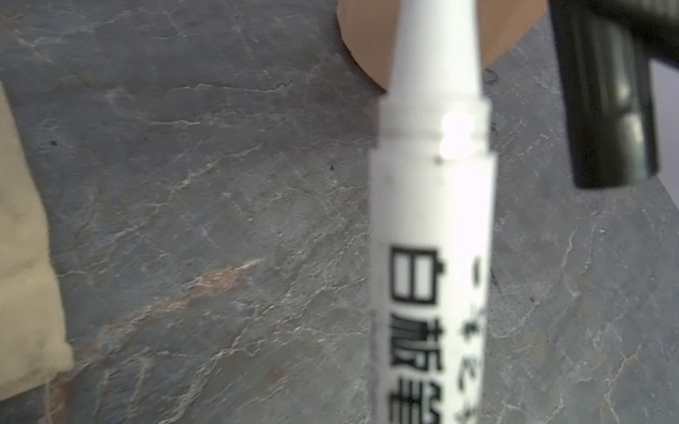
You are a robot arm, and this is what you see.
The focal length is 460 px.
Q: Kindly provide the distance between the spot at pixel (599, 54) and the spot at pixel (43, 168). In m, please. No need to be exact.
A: 0.22 m
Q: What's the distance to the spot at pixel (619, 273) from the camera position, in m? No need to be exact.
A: 0.37 m
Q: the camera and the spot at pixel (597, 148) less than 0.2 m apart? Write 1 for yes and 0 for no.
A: 1
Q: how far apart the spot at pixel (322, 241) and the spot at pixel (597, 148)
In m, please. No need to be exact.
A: 0.20 m
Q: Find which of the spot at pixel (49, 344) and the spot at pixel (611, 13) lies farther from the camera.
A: The spot at pixel (49, 344)
